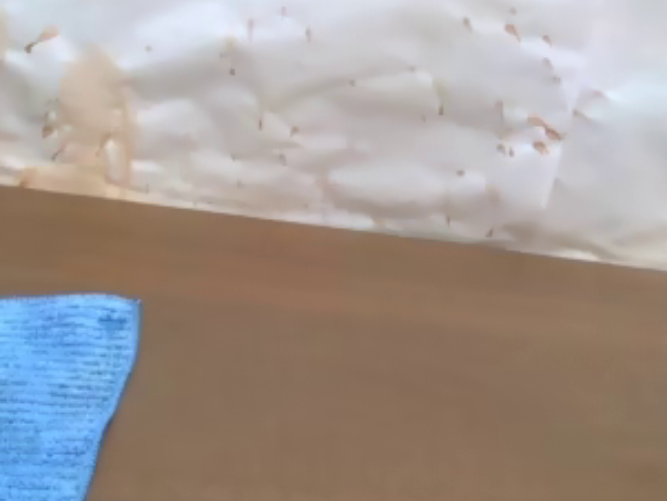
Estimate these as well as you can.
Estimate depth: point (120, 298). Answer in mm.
438 mm
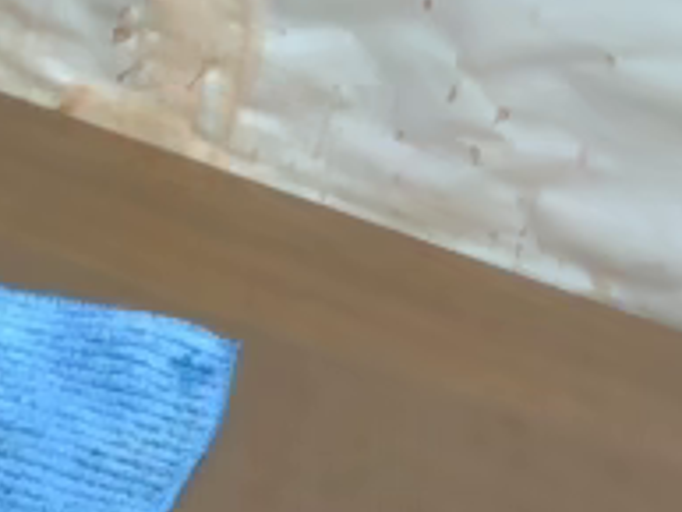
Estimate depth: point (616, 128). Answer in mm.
597 mm
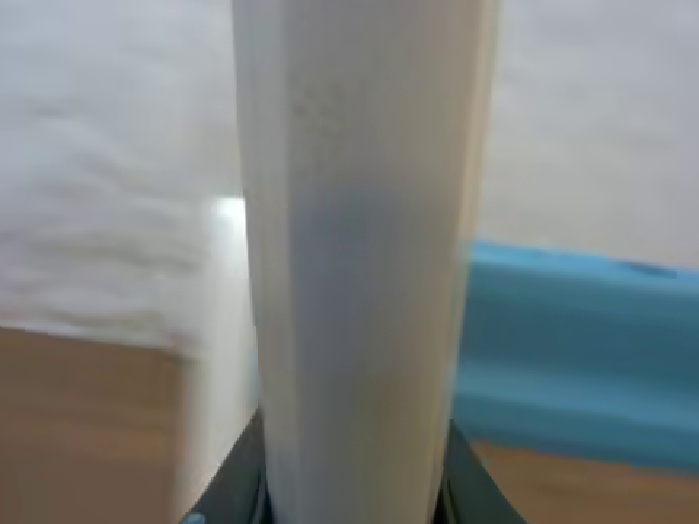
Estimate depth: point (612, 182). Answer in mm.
437 mm
